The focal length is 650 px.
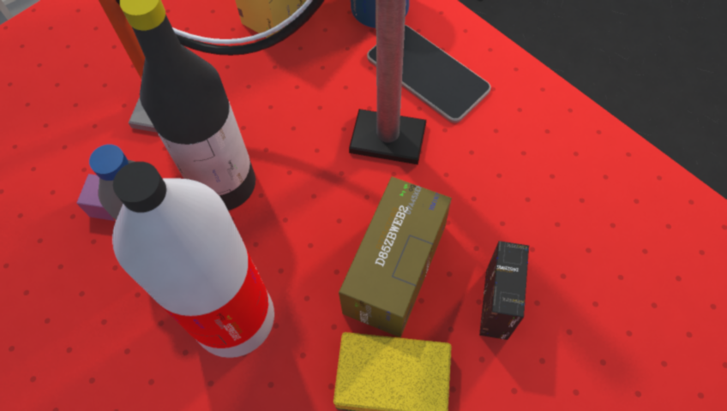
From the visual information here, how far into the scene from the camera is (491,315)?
61.9 centimetres

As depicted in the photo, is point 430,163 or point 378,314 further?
point 430,163

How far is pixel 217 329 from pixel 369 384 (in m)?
0.160

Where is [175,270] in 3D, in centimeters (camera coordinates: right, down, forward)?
(-13.4, 4.6, 46.7)

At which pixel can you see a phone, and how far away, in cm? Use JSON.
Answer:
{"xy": [438, 78], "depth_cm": 82.2}

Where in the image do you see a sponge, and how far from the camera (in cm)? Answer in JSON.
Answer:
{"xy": [392, 374], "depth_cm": 64.1}

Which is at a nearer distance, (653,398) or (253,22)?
(653,398)

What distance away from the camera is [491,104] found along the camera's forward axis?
813 millimetres

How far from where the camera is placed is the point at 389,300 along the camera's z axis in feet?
2.059

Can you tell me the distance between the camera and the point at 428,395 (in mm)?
631

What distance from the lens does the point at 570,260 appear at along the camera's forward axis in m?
0.721

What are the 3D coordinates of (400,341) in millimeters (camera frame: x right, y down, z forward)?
(37, 136, 655)

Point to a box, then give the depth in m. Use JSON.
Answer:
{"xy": [394, 256], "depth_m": 0.647}

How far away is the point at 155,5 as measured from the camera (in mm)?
500

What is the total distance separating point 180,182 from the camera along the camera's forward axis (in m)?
0.473

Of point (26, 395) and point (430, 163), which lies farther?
point (430, 163)

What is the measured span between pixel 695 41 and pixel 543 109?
146.0 centimetres

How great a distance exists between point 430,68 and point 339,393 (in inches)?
16.57

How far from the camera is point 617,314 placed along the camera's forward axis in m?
0.694

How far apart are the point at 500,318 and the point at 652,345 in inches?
7.18
